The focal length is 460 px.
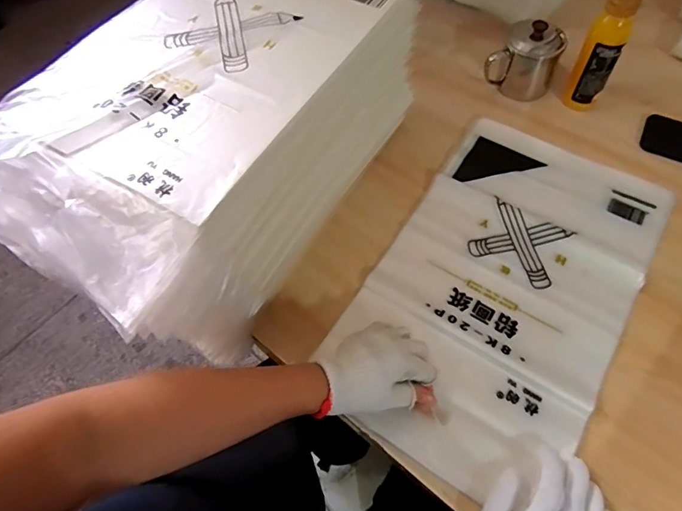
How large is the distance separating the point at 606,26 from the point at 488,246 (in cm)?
33.8

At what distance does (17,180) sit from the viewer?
40.6 centimetres

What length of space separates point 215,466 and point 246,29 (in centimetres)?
46.1

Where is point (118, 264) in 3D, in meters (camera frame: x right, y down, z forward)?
(-0.177, 0.006, 0.375)

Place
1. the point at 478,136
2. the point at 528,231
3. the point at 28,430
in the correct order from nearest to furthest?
the point at 28,430, the point at 528,231, the point at 478,136

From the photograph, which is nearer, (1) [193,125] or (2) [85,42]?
(1) [193,125]

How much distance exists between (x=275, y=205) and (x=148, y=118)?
0.140m

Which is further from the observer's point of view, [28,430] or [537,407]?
[537,407]

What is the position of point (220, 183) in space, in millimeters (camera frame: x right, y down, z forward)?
(-100, -61, 385)

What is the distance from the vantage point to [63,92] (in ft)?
1.473

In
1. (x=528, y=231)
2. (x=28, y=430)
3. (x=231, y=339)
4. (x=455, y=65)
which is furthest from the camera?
(x=455, y=65)

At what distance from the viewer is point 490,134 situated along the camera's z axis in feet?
2.187

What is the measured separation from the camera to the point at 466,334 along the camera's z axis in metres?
0.533

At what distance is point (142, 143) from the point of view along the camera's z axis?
1.339 ft

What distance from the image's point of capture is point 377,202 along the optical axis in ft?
2.048

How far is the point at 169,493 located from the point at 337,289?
0.272 metres

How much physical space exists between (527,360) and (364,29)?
40.2 centimetres

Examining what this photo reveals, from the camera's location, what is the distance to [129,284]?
0.370 meters

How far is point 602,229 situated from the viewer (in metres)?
0.584

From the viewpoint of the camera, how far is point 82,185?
396 mm

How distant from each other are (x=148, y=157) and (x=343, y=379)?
27.1 centimetres

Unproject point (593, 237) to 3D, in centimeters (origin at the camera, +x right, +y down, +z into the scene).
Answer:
(32.6, -2.3, 58.0)
